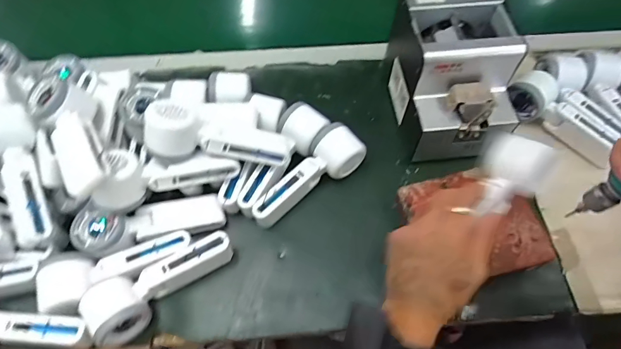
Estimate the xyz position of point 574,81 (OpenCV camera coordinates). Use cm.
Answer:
(37.8, -13.3, 58.1)

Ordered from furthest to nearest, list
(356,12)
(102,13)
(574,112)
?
(356,12), (102,13), (574,112)

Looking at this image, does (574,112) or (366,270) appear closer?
(366,270)

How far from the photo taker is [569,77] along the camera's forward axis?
58.1cm

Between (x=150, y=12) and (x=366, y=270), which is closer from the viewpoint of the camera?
(x=366, y=270)

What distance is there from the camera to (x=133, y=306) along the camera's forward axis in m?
0.43

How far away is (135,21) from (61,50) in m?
0.22

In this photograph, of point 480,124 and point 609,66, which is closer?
point 480,124

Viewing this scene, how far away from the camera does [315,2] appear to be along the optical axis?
1089 millimetres

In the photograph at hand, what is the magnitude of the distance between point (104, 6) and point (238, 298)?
2.895ft

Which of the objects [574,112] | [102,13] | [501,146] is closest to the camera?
[501,146]

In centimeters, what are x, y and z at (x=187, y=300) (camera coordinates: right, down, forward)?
(-14.4, 14.7, 47.5)

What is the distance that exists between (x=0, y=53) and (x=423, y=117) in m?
0.61

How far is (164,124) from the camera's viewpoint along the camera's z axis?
44.4 cm

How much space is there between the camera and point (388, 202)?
54.0 cm

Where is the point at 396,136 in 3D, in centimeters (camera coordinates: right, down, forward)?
(12.3, -5.5, 58.1)

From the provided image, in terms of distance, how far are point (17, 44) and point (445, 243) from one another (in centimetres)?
117.6

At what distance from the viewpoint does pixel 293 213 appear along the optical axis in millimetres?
528

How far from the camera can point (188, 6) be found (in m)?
1.03

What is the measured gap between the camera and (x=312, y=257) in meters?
0.50

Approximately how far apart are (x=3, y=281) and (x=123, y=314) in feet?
0.48

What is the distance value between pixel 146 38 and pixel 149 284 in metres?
0.89

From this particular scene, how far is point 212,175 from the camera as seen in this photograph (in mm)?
483
